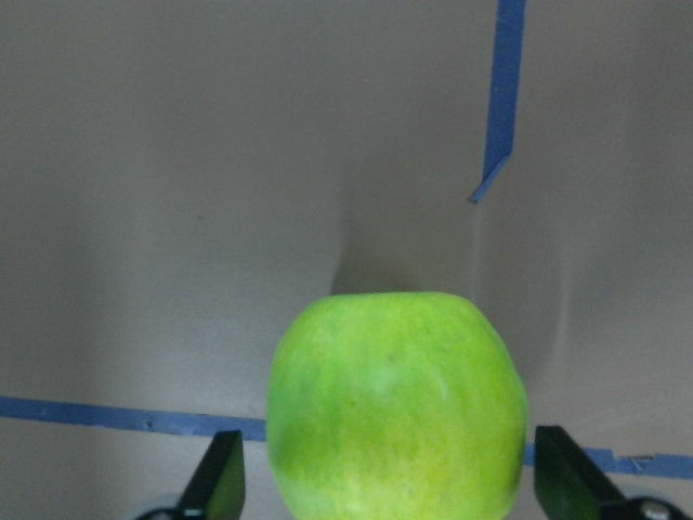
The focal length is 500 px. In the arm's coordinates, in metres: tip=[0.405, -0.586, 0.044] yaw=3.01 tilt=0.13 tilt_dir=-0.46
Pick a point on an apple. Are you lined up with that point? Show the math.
Apple: at (397, 406)
Where the gripper would land: (385, 441)
Offset right in the picture ≈ 0.004 m
Offset up in the picture ≈ 0.020 m
Picture right, in the arm's axes = (cos(yaw), sin(yaw)) = (cos(3.01), sin(3.01)) = (-0.991, 0.131)
Picture up, in the arm's axes = (-sin(yaw), cos(yaw)) = (-0.131, -0.991)
Move = offset right × picture right + offset up × picture up = 0.004 × (-0.991, 0.131) + 0.020 × (-0.131, -0.991) = (-0.007, -0.019) m
Target = tip + move = (0.405, -0.586) + (-0.007, -0.019) = (0.398, -0.605) m
Distance to move = √((-0.007)² + (-0.019)²) = 0.02025 m
Lined up (within 0.02 m)? 0.02025 ≥ 0.02, so no
